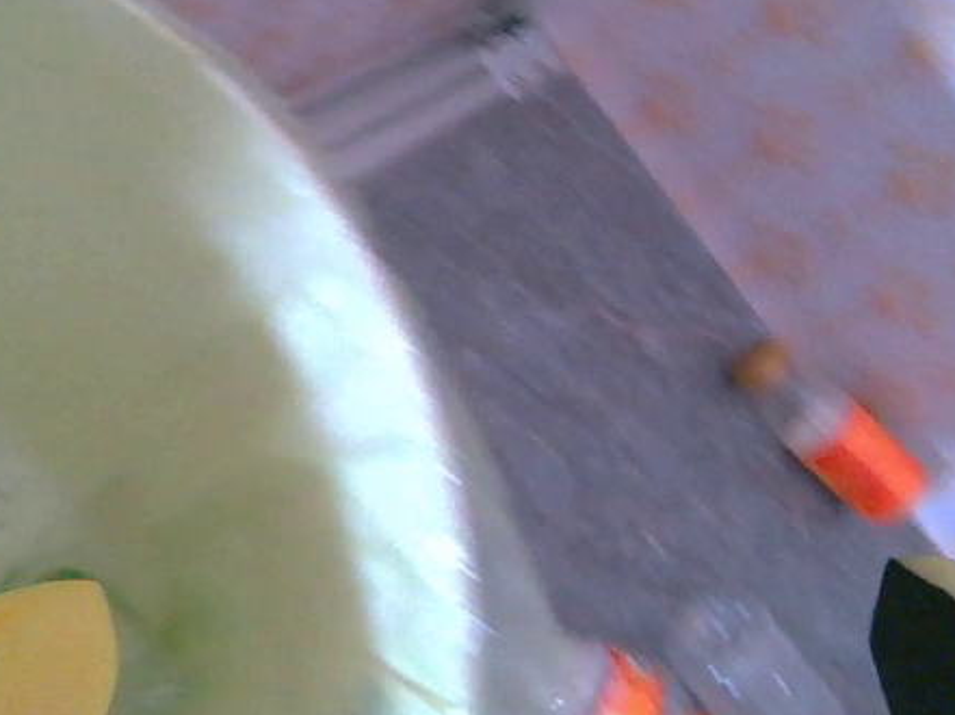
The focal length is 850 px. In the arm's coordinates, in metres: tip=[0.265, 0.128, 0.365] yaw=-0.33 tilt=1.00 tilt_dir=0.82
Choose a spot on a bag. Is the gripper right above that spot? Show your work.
Bag: at (57, 306)
Spot straight below the gripper: (72, 652)
Error right in the picture ≈ -0.041 m
Error up in the picture ≈ 0.092 m
Picture right, in the arm's axes = (cos(yaw), sin(yaw)) = (cos(-0.33), sin(-0.33)) = (0.946, -0.324)
Picture up, in the arm's axes = (-sin(yaw), cos(yaw)) = (0.324, 0.946)
Move = error right * picture right + error up * picture up = -0.041 * (0.946, -0.324) + 0.092 * (0.324, 0.946) = (-0.009, 0.100) m
Goal = tip + move = (0.265, 0.128) + (-0.009, 0.100) = (0.256, 0.228) m
Length of the move = sqrt((-0.009)^2 + 0.100^2) = 0.100 m
Lined up (within 0.02 m)? 0.100 >= 0.02, so no
